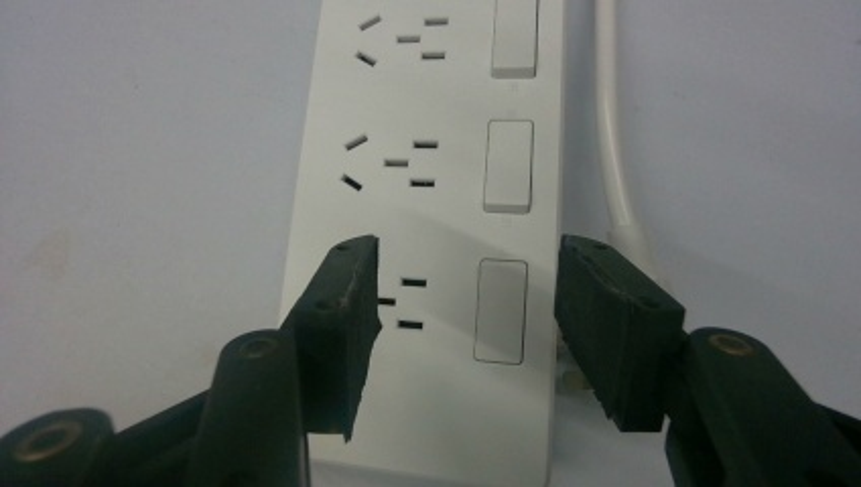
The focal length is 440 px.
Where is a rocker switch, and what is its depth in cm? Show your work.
Pixel: (500, 309)
Edges: (498, 361), (503, 260)
Apparent size = sqrt((503 - 498)**2 + (361 - 260)**2) = 101 px
Physical size ~ 2.9 cm
Depth = focal length * physical size / apparent size = 440 * 2.9 / 101 = 12.6 cm
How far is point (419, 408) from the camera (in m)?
0.13
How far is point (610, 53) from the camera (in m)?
0.14
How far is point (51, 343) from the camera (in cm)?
18.2
